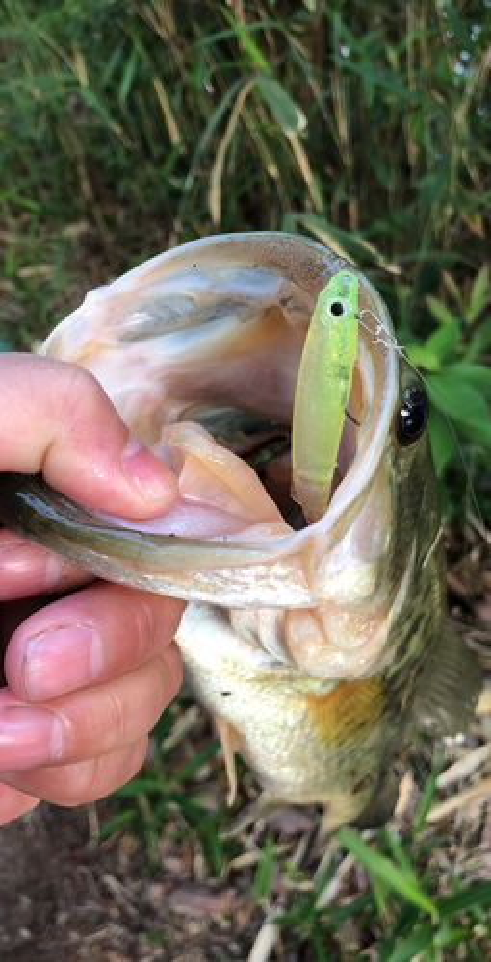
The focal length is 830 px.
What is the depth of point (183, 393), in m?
0.43
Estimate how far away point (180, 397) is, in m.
0.43
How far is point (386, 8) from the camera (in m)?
0.71
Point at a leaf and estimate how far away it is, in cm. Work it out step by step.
Pixel: (224, 152)
Edges: (214, 224), (245, 83)
Size in the image = √((245 − 214)² + (224 − 83)²) = 144 px
Actual size ≈ 10.9 cm
Depth = focal length × actual size ÷ size in the image = 830 × 10.9 ÷ 144 = 62.8 cm
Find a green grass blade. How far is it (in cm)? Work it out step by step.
Pixel: (386, 870)
Edges: (337, 832), (436, 911)
Size in the image = √((436 − 337)² + (911 − 832)²) = 127 px
Actual size ≈ 8.2 cm
Depth = focal length × actual size ÷ size in the image = 830 × 8.2 ÷ 127 = 53.6 cm
